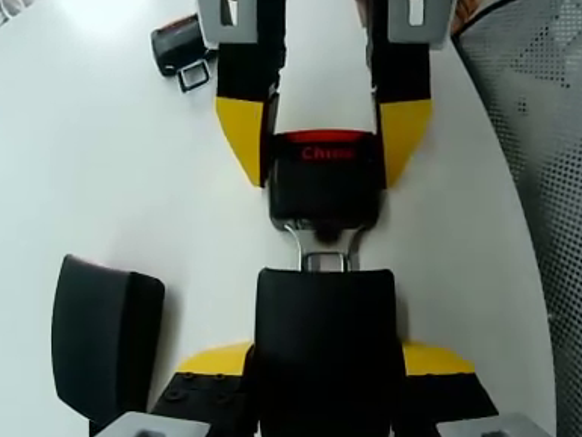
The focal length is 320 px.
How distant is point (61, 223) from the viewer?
167 mm

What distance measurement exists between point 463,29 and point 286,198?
0.205 metres

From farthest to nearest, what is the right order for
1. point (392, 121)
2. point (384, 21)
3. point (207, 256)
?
point (207, 256)
point (392, 121)
point (384, 21)

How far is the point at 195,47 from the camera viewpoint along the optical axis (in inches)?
7.82

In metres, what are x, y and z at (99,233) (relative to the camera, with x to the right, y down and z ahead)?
(-0.111, 0.011, 0.161)

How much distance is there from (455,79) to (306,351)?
0.192 metres

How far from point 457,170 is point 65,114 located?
0.955 ft

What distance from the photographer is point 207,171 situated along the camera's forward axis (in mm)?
169

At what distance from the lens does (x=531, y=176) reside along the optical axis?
0.493 feet

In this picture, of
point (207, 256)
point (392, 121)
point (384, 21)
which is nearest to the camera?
point (384, 21)

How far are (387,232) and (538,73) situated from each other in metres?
0.139

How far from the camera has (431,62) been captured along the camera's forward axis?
0.189 meters

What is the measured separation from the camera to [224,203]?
0.160 meters

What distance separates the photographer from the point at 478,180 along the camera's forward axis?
15.1cm

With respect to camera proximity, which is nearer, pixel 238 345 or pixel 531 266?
pixel 238 345

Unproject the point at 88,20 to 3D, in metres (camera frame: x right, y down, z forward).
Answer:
(-0.267, -0.240, 0.289)

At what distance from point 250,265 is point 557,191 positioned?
0.169 m

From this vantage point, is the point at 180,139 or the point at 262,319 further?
the point at 180,139

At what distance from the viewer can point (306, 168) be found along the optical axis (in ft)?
0.462

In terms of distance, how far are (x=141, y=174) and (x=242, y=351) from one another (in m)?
0.123

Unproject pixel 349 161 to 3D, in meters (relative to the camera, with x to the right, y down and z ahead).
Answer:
(0.026, -0.025, 0.139)

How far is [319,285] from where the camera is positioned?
0.107m

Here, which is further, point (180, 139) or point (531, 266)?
point (180, 139)
